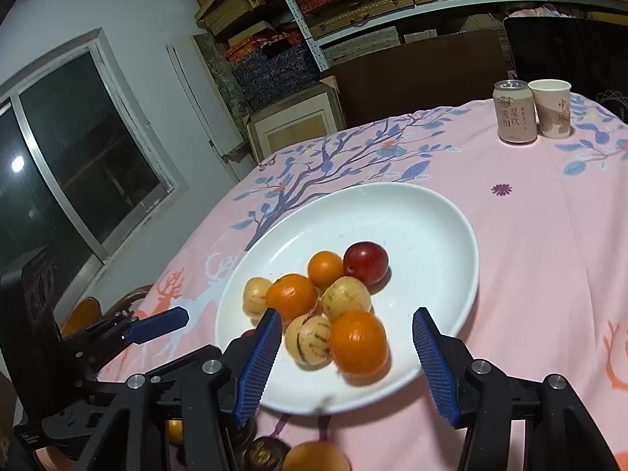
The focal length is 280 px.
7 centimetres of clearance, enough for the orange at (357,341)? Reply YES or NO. YES
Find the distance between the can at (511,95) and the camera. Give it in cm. I'd say 29.6 centimetres.
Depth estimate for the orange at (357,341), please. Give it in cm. I'd estimate 16.2 centimetres.
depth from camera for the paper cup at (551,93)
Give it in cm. Close to 26.6 centimetres.
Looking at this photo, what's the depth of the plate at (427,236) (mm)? 259 millimetres, roughly.
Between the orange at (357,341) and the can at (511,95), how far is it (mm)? The distance is about 374 millimetres.
